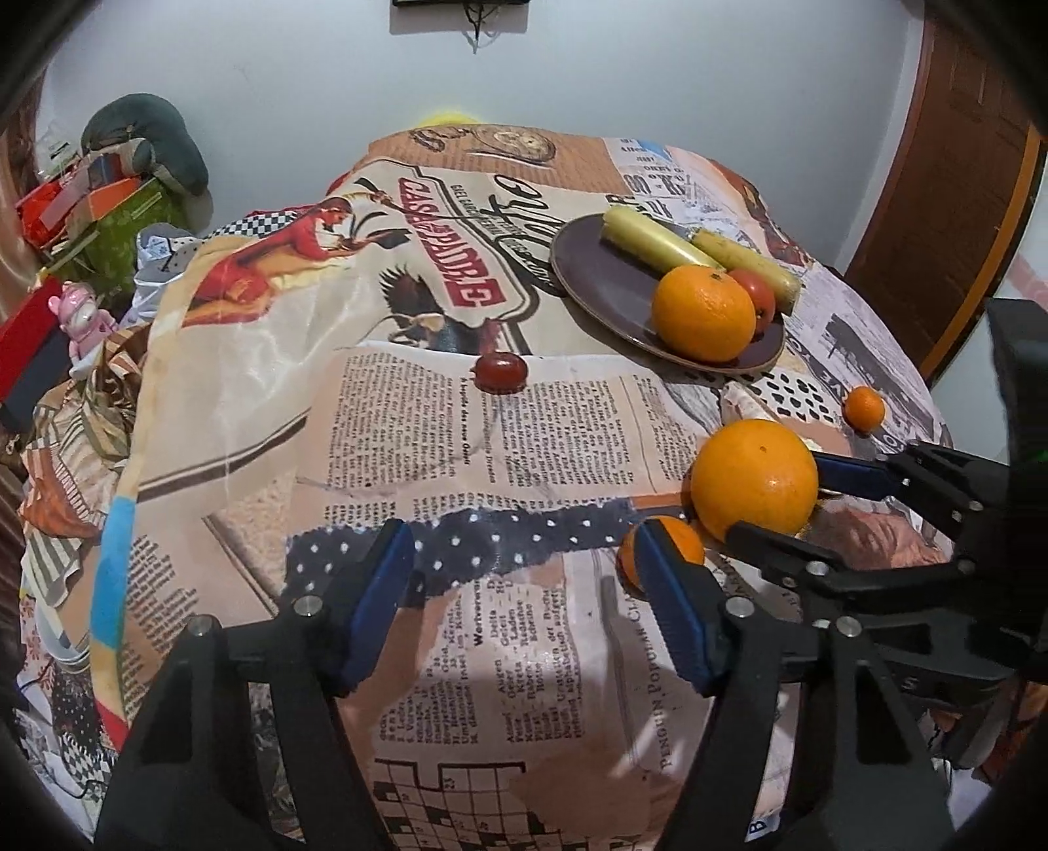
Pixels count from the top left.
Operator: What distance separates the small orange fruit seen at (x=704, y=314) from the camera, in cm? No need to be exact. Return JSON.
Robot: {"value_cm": 21}
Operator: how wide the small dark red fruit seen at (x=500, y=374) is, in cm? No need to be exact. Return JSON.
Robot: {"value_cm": 3}
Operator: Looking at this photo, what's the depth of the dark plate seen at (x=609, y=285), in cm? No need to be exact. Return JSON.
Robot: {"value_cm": 28}
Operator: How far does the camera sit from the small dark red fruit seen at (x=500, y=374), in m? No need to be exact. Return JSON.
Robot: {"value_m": 0.21}
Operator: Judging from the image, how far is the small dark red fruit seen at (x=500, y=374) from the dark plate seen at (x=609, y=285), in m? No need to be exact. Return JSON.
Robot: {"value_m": 0.13}
